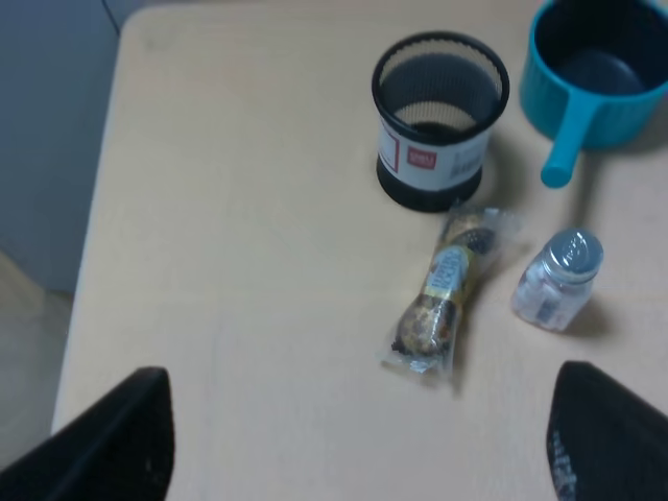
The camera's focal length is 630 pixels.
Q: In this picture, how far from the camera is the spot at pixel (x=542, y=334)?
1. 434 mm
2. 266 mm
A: 1
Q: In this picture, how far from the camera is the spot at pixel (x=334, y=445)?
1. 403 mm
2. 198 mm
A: 1
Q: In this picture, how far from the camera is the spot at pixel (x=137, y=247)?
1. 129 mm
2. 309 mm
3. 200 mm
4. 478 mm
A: 4
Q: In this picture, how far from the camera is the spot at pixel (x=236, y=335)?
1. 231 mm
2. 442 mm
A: 2
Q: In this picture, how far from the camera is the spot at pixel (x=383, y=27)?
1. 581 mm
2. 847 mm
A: 1
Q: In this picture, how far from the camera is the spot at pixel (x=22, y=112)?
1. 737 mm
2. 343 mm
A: 1
